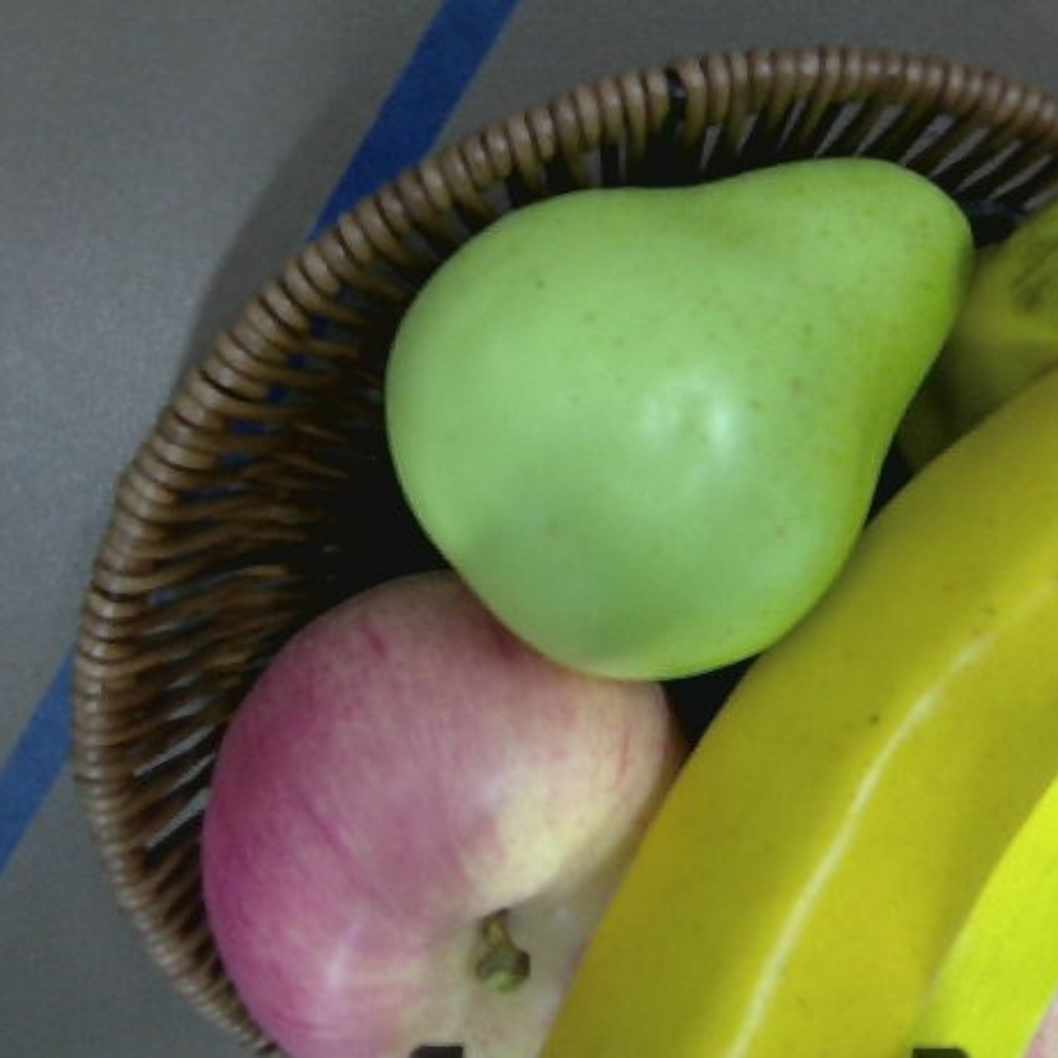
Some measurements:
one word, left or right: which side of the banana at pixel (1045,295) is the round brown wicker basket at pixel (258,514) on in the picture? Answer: left
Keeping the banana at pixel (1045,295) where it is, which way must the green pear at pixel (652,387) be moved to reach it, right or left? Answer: right
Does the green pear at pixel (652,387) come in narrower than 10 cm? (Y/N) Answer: Y
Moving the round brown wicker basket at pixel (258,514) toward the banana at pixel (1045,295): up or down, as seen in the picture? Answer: up
